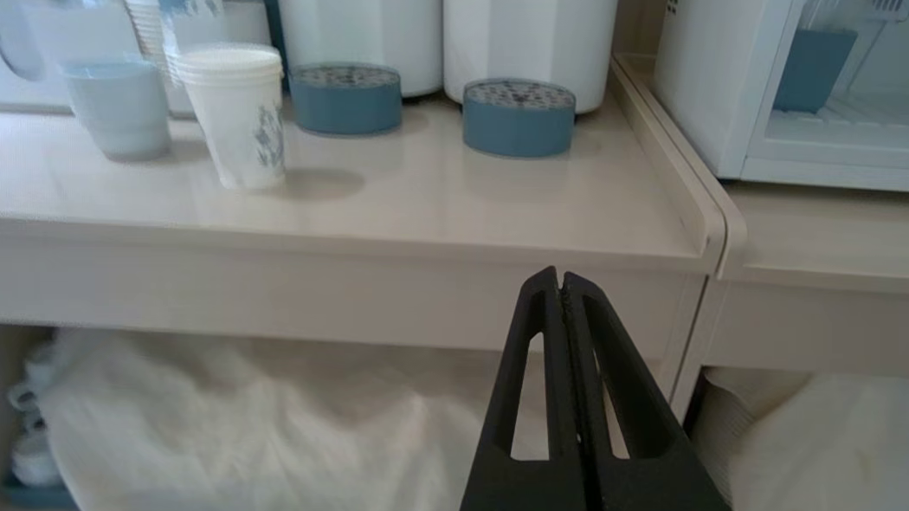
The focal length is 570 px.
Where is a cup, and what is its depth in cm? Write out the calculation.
Location: (116, 87)
Opposite edges: (112, 59), (120, 160)
Span in the image = √((120 − 112)² + (160 − 59)²) = 101 px
True span ≈ 9.2 cm
Distance from the camera = focal length × true span / span in the image = 570 × 9.2 / 101 = 51.9 cm
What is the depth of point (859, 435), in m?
0.659
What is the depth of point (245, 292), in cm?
44.8
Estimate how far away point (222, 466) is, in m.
0.701
